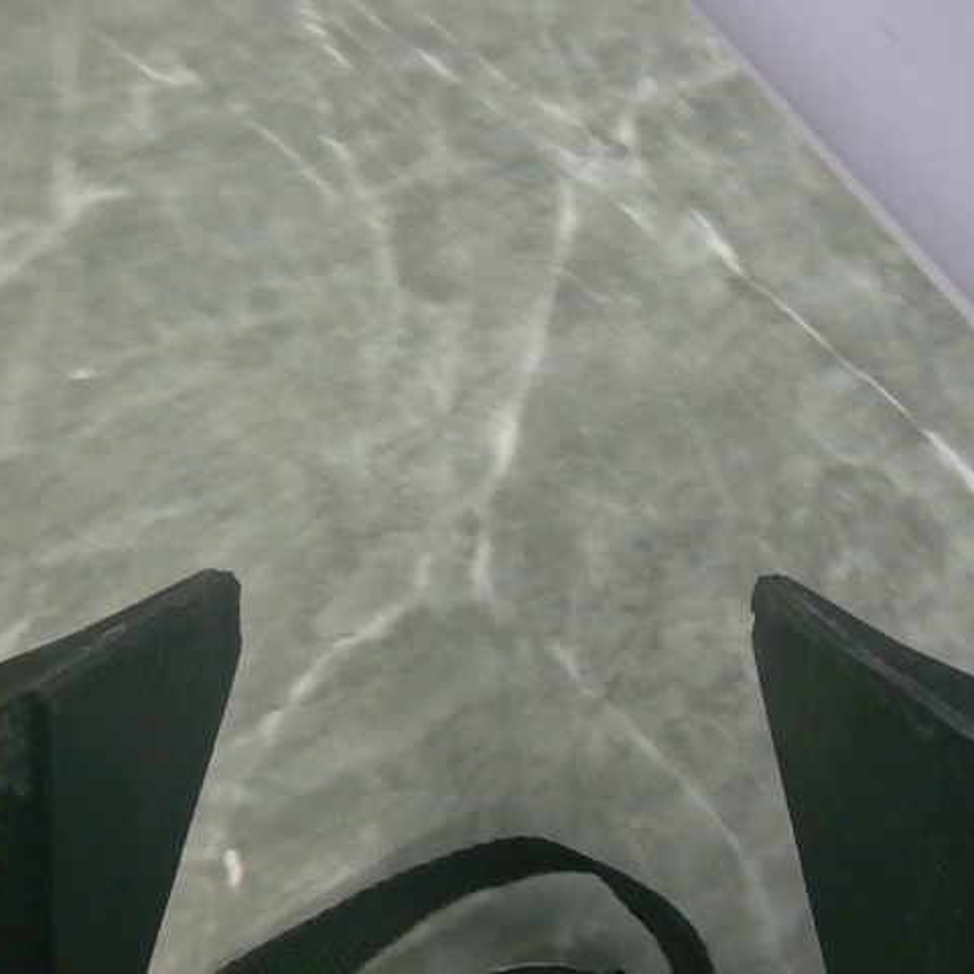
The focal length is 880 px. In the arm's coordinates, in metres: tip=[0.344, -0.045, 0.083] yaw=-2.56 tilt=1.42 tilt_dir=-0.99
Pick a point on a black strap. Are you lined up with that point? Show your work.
Black strap: pixel (364, 924)
Spot straight below the gripper: (503, 724)
Offset right in the image ≈ -0.030 m
Offset up in the image ≈ -0.045 m
Image right, in the arm's axes = (cos(yaw), sin(yaw)) = (cos(-2.56), sin(-2.56)) = (-0.836, -0.549)
Image up, in the arm's axes = (-sin(yaw), cos(yaw)) = (0.549, -0.836)
Move = offset right × image right + offset up × image up = -0.030 × (-0.836, -0.549) + (-0.045) × (0.549, -0.836) = (0.000, 0.054) m
New position = tip + move = (0.344, -0.045) + (0.000, 0.054) = (0.344, 0.009) m
Distance to move = √(0.000² + 0.054²) = 0.054 m
Lined up (within 0.02 m)? 0.054 ≥ 0.02, so no
